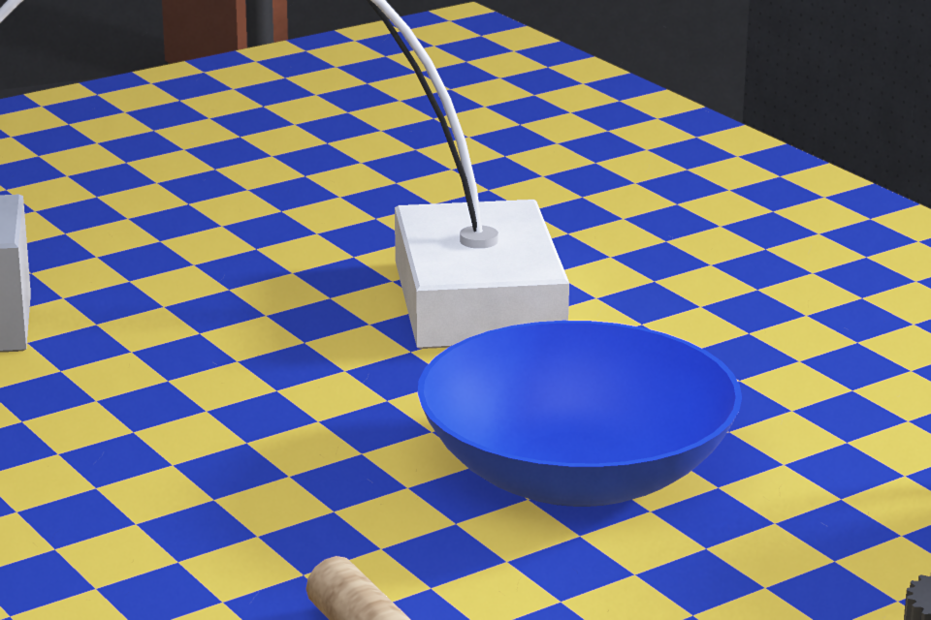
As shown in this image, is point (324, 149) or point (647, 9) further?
point (647, 9)

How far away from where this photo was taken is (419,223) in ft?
4.559

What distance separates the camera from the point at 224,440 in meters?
1.232

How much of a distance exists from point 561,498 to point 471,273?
21.9 cm

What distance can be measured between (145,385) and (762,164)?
0.480 metres

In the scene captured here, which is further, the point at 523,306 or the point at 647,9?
the point at 647,9

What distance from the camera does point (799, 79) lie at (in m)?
3.240

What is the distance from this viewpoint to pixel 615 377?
4.098ft

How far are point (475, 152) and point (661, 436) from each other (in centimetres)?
41.8

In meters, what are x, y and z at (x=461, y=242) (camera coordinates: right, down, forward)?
(-0.002, -0.037, 1.363)

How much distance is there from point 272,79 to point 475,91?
0.144 m

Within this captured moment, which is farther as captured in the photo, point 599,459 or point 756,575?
point 599,459

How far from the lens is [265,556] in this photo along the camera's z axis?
3.703 ft

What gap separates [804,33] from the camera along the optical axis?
3.209 meters

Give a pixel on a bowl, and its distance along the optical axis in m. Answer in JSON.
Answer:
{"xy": [579, 409], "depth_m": 1.245}

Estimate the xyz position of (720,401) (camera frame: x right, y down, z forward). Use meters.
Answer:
(0.124, 0.045, 1.200)

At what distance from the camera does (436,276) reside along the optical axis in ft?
4.341

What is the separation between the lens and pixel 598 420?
1240mm
